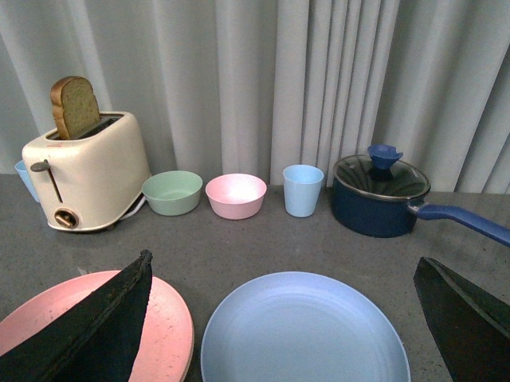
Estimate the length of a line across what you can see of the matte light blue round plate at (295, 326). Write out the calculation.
True span ~ 21.4 cm
Opposite edges: (206, 327), (392, 327)
Span in pixels = 392 - 206 = 186 px
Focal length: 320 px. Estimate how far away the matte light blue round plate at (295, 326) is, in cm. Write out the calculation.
Depth = focal length * true span / span in pixels = 320 * 21.4 / 186 = 36.8 cm
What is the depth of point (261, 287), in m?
0.422
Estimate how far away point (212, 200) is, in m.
0.568
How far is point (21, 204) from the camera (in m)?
0.617
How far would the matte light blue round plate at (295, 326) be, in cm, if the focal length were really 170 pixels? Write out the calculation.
Depth = focal length * true span / span in pixels = 170 * 21.4 / 186 = 19.6 cm
